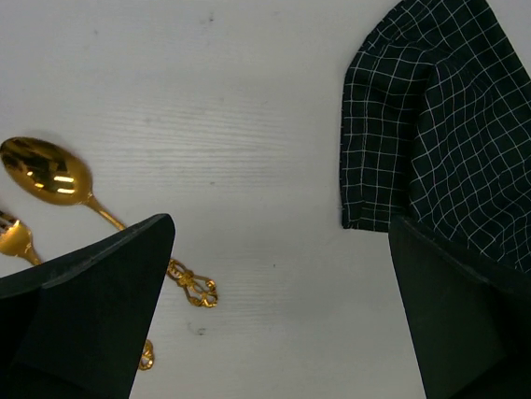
In this image, how far are the gripper's fingertips from the cloth at (457, 128)?
=> 26.3 centimeters
In which direction and by how much should the end effector translate sideways to align with the gold fork at (13, 235)?
=> left 21.5 centimeters
Tell me the gap between the fingertips and the gold spoon at (46, 175).
=> 21.7 centimeters
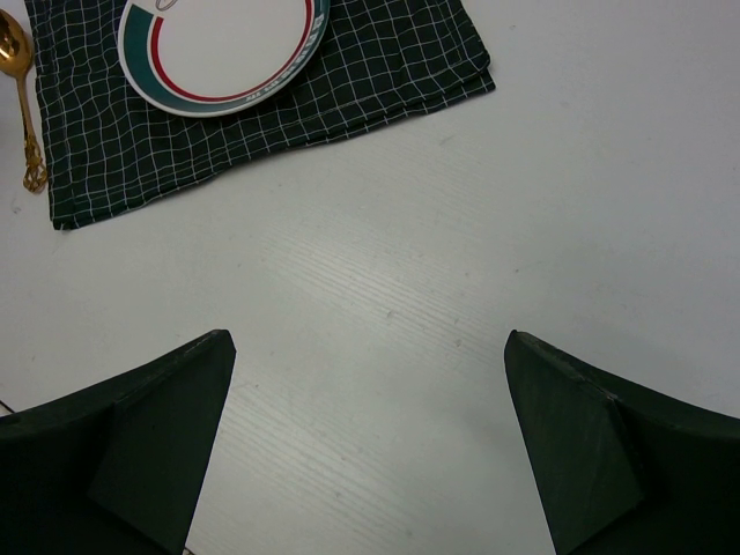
In this image, how far are the gripper's fingertips from the spoon handle at (29, 150)?
=> 44.6 centimeters
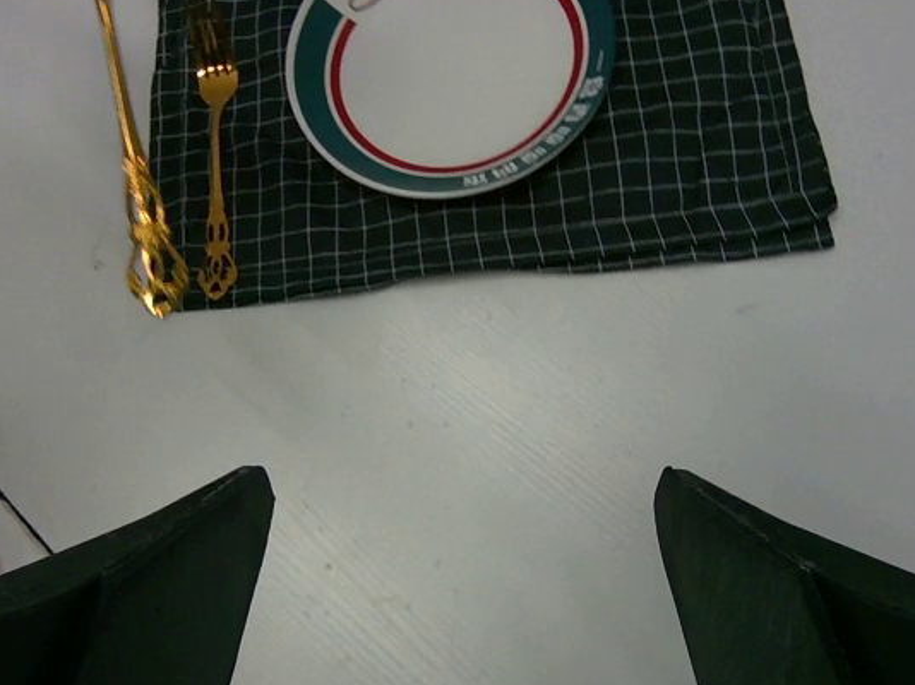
In this image, how far are the gripper's fingertips from the plate at (451, 72)?
=> 34.1 centimeters
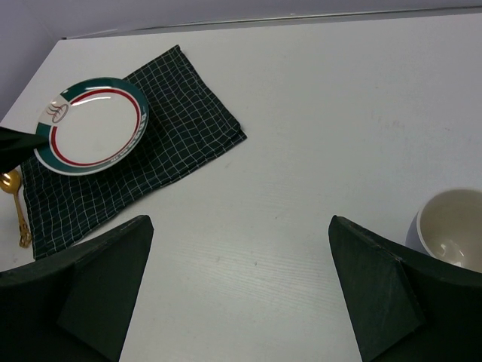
In this image, how far are the gripper's fingertips from the cup at (452, 227)?
=> 27.9 centimeters
